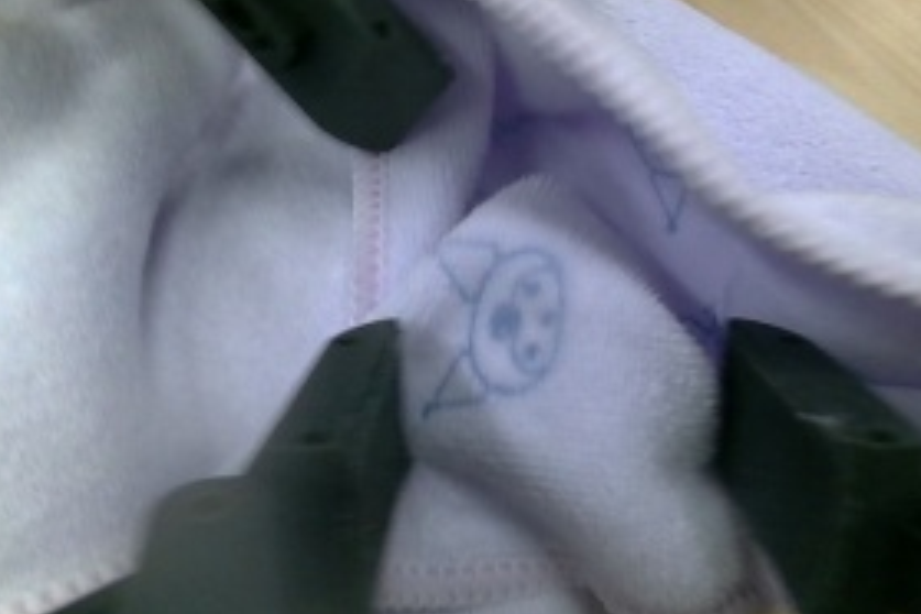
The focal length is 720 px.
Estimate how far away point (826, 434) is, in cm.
7.0
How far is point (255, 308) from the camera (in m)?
0.136
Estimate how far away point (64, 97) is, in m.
0.150
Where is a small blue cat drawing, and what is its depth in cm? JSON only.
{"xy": [506, 282], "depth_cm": 10.0}
